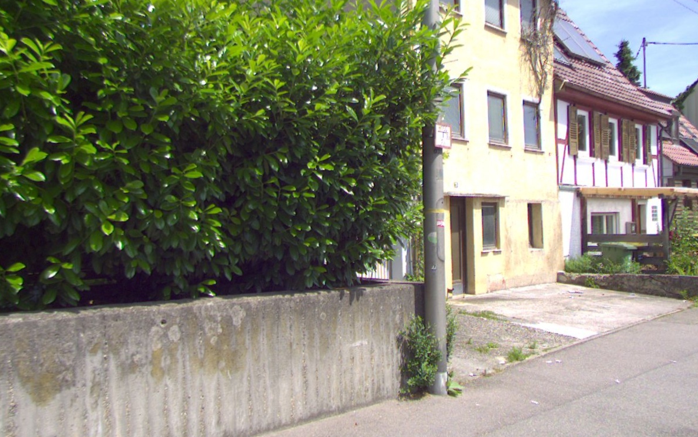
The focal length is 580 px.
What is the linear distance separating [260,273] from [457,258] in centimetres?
830

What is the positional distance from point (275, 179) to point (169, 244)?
89 centimetres

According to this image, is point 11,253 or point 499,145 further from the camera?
point 499,145

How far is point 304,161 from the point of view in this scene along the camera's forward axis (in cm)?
396

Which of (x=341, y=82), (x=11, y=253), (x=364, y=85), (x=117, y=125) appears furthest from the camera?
(x=364, y=85)

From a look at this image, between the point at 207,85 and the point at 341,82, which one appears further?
the point at 341,82

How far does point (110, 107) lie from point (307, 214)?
5.20 feet

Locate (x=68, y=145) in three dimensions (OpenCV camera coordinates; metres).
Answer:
(-1.44, -0.36, 2.89)

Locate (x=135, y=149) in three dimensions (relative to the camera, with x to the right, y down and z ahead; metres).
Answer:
(-1.19, -0.37, 3.14)

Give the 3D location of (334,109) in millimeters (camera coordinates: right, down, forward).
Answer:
(-105, -713, 4024)

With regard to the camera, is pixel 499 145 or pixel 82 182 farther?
pixel 499 145

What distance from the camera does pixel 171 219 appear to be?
325cm

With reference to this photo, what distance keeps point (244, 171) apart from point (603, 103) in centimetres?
1543

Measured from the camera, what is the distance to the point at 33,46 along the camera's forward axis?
2.58 meters

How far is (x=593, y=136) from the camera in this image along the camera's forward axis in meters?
16.5

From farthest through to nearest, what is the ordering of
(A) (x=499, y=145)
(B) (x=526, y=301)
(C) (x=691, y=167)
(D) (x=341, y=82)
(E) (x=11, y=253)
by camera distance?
(C) (x=691, y=167) > (A) (x=499, y=145) > (B) (x=526, y=301) > (D) (x=341, y=82) > (E) (x=11, y=253)

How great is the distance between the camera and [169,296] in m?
3.76

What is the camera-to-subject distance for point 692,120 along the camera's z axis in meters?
26.9

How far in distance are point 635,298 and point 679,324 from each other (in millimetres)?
3260

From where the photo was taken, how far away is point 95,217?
2.95m

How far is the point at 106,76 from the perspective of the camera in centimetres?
296

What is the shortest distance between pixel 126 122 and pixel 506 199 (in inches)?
434

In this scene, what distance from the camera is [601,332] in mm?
8268
